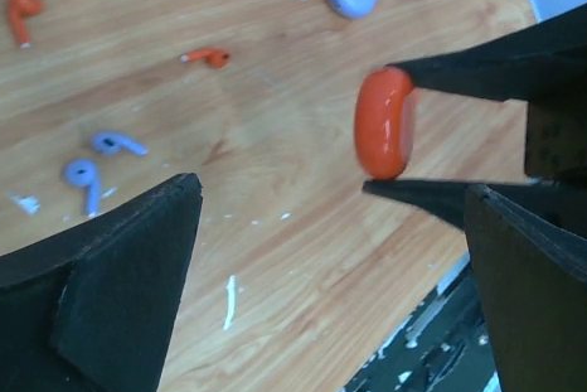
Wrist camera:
- Does reaching the orange earbud at (24, 0) mean moving the hand left or right? Reply in plain English.
- Left for the orange earbud at (24, 0).
- Quick check: fingertips to the orange earbud at (24, 0), along the approach axis, how far in cm? Reply in plain English.
- Approx. 14.1 centimetres.
